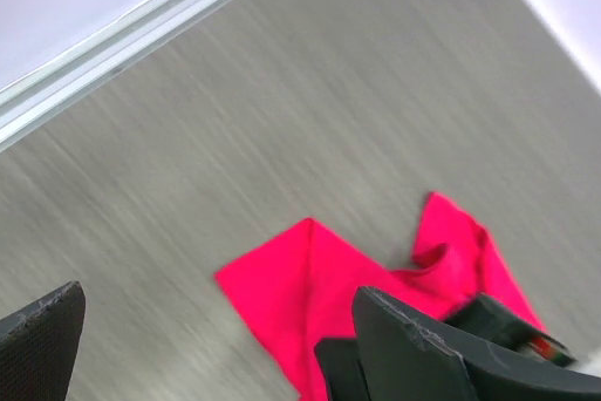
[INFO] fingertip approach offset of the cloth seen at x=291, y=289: 5.6 inches
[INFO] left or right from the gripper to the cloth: right
